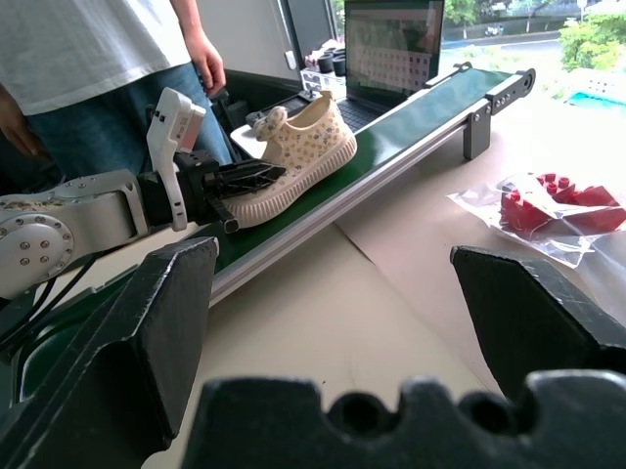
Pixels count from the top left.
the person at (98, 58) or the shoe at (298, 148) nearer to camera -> the shoe
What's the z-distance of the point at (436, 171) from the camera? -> around 18.0 in
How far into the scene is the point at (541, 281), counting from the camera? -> around 2.7 in
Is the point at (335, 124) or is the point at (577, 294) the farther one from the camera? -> the point at (335, 124)
